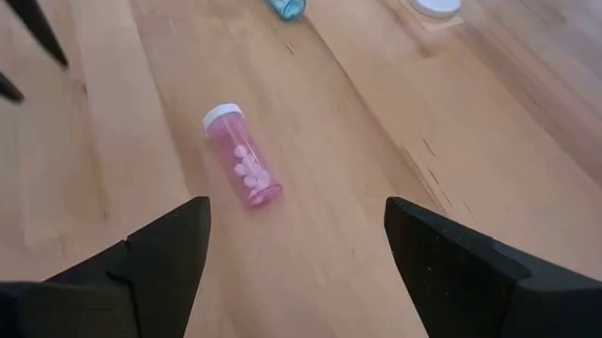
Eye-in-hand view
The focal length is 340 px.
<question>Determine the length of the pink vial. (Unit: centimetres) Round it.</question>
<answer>about 6 cm</answer>
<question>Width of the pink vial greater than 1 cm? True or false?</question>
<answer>true</answer>
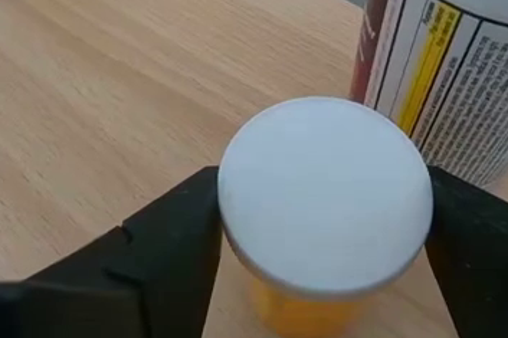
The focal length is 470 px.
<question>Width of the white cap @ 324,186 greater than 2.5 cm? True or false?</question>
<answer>true</answer>
